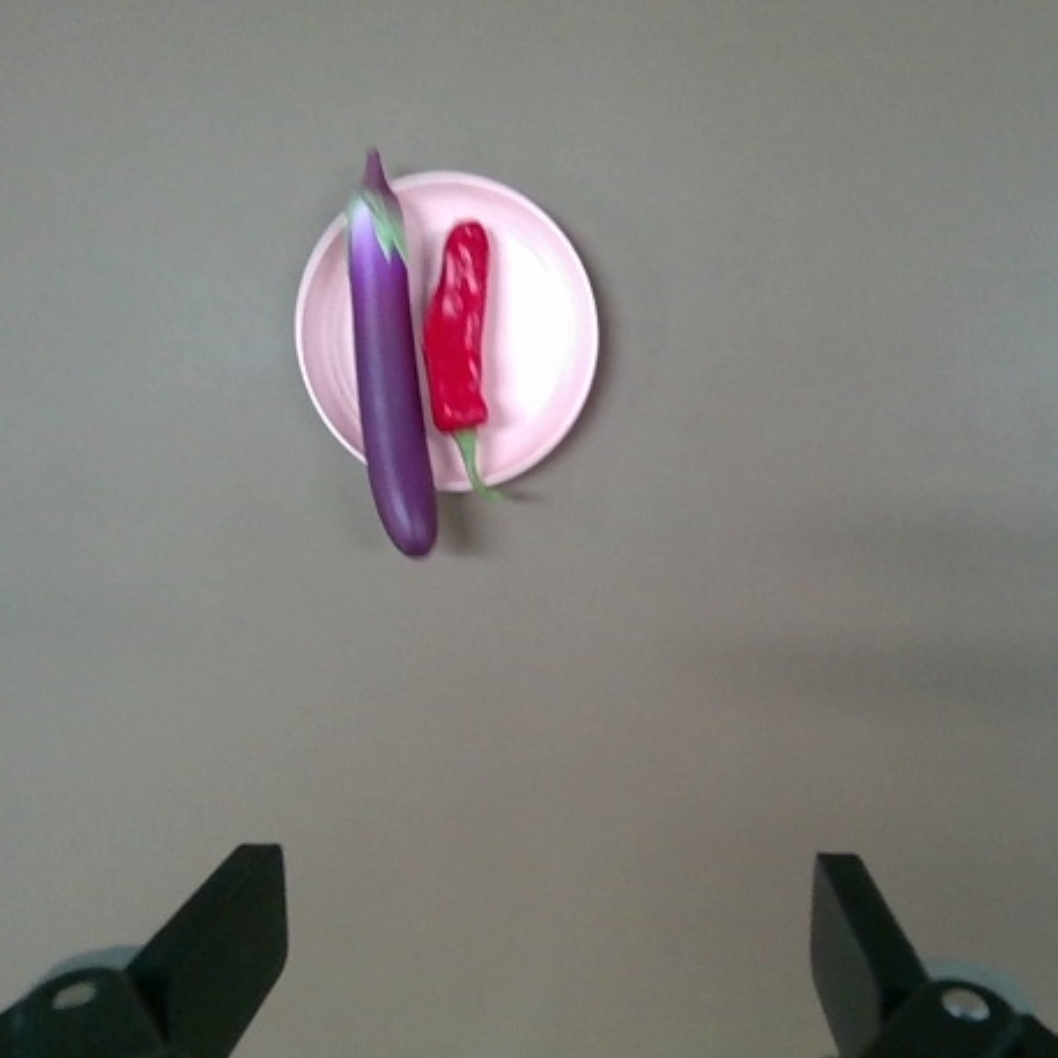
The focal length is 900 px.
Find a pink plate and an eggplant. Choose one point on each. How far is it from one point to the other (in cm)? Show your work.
Pink plate: pixel (540, 302), depth ≈ 58.4 cm
Eggplant: pixel (392, 410), depth ≈ 54.5 cm
Difference across the image ≈ 11.7 cm
Depth difference = 58.4 - 54.5 = 3.9 cm
Total distance = sqrt(difference across the image^2 + depth difference^2) = sqrt(11.7^2 + 3.9^2) = 12.3 cm
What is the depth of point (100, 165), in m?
0.600
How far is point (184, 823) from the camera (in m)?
0.673
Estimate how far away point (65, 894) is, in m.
0.690
